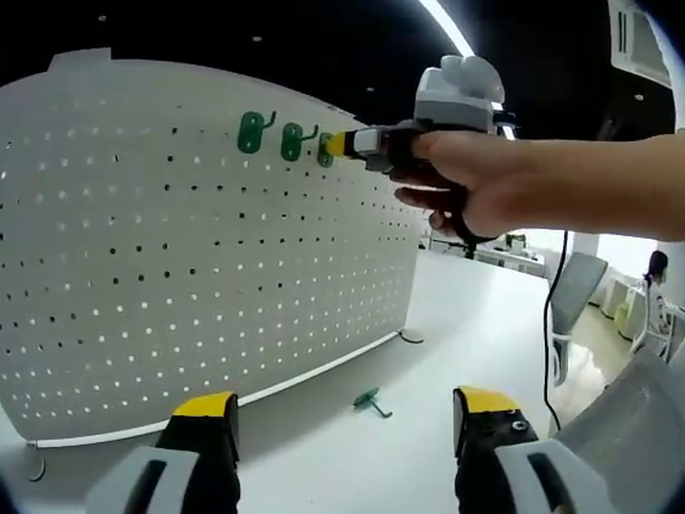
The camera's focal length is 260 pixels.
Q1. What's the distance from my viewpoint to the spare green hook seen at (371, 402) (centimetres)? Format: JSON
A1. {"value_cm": 30.7}

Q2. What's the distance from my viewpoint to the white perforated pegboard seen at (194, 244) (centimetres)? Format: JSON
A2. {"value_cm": 20.9}

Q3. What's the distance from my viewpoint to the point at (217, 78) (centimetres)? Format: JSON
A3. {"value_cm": 18.1}

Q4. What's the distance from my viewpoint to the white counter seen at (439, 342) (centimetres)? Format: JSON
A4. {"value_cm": 50.0}

